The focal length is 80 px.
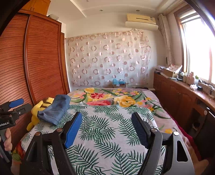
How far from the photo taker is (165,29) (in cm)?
117.8

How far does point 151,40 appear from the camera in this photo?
150.2 cm

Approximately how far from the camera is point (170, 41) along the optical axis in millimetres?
1242

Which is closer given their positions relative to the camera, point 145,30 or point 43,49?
point 43,49

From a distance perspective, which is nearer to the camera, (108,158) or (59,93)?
(108,158)

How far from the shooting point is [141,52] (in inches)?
64.21

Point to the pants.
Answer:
(55, 107)

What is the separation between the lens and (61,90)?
1.117 metres

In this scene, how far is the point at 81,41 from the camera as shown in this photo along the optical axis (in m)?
1.667

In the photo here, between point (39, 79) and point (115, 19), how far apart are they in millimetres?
1916

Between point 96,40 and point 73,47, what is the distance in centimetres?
60.1

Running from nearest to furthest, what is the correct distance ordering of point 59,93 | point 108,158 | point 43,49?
point 108,158
point 43,49
point 59,93

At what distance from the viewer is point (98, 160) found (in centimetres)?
18.9

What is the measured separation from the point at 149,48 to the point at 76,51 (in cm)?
173.8

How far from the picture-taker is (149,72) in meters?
1.775

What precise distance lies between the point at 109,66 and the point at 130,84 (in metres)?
0.633

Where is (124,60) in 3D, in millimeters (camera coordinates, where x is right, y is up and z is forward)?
(383, 643, 1744)

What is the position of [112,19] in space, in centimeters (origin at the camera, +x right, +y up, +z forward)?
(13.2, 161.2, 142.7)
